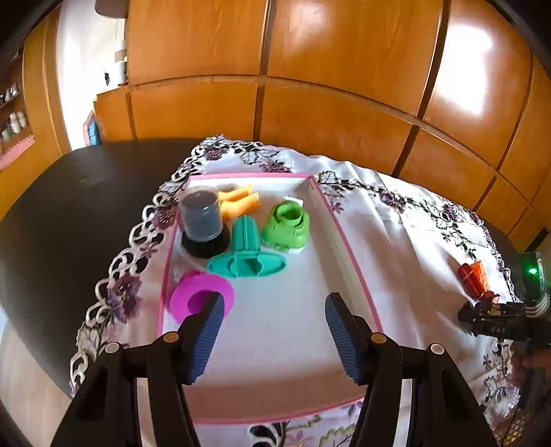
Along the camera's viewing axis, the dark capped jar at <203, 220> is 204 mm out.
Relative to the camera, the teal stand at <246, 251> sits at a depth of 197 mm.
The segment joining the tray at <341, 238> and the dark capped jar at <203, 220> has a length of 154 mm.
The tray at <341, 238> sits 239 mm from the camera.
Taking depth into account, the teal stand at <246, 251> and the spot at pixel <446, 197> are 668 mm apart.
